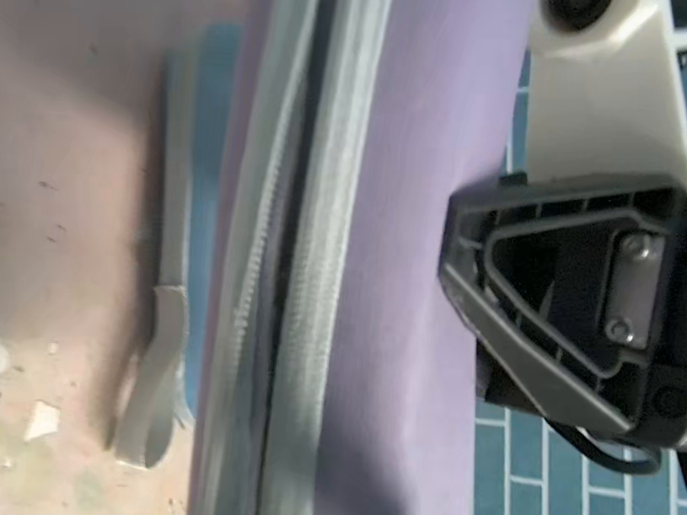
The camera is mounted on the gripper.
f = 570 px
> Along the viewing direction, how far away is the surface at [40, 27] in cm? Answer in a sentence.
The distance between the camera and the surface at [40, 27] comes out to 18.8 cm.
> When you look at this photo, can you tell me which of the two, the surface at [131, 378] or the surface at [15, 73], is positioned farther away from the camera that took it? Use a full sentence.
Measured from the camera, the farther of the surface at [131, 378] and the surface at [15, 73] is the surface at [131, 378].
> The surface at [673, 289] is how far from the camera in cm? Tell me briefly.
The depth of the surface at [673, 289] is 17.4 cm.
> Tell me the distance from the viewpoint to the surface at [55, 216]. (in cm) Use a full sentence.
The surface at [55, 216] has a depth from the camera of 19.3 cm.
